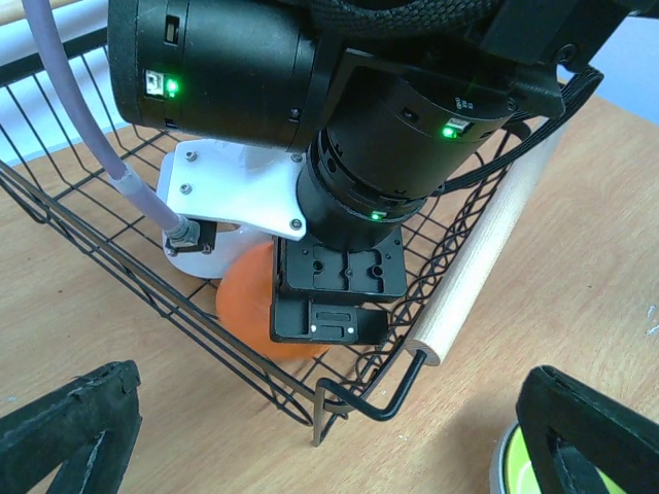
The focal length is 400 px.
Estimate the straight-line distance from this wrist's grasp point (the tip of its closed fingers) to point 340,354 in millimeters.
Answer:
285

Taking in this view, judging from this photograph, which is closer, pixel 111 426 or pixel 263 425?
pixel 111 426

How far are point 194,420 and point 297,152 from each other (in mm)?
283

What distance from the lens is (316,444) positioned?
12.60 inches

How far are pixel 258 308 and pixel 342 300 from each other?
125mm

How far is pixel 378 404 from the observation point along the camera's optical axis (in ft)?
1.15

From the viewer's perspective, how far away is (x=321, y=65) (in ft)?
0.36

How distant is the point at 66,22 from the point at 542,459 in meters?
0.60

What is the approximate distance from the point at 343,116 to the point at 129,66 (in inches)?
2.74

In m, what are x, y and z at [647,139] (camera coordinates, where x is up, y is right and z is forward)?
(0.162, 0.496, 0.617)

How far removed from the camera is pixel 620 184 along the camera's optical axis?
0.55 meters

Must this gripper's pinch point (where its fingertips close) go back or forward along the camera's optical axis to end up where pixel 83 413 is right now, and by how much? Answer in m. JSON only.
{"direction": "back", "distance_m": 0.022}

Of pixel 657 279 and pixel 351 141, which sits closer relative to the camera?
pixel 351 141

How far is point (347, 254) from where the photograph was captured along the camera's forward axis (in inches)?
8.18

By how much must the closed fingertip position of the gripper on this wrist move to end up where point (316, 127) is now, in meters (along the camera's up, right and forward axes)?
(0.070, -0.004, 0.028)

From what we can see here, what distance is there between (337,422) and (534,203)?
1.225ft

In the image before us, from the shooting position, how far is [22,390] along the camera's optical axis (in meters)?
0.34

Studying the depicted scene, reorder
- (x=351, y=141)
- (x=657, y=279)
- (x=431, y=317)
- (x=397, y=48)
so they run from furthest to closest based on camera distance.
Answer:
(x=657, y=279), (x=431, y=317), (x=351, y=141), (x=397, y=48)

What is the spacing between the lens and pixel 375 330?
22.7cm

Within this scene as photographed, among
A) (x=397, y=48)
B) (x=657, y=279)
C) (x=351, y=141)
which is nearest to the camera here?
(x=397, y=48)

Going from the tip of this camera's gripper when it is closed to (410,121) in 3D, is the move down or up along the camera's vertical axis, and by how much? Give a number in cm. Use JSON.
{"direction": "up", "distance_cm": 7.2}

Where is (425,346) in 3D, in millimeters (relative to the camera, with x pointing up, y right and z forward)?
(-45, 44, 176)

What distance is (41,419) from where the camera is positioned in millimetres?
65

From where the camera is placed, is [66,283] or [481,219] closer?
[481,219]

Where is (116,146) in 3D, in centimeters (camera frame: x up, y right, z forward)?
(12.8, -27.6, 52.7)

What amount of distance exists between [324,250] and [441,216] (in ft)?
1.03

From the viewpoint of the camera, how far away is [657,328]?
1.345ft
